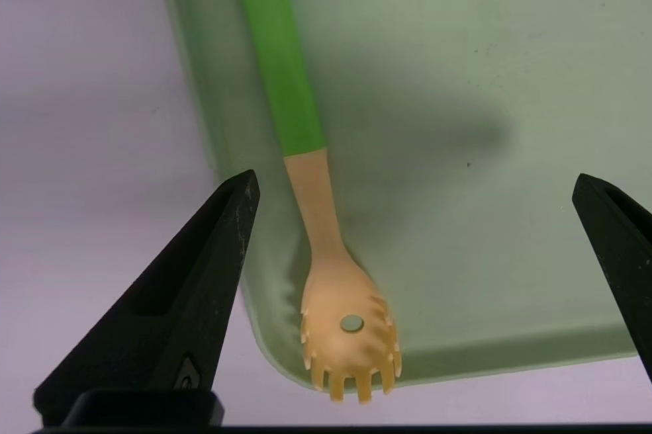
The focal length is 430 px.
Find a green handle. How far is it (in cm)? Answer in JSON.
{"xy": [266, 1], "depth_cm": 12.9}
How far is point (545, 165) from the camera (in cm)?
16.1
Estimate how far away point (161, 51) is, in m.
0.144
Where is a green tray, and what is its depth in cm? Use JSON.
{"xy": [513, 74], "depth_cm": 15.0}
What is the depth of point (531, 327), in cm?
18.4
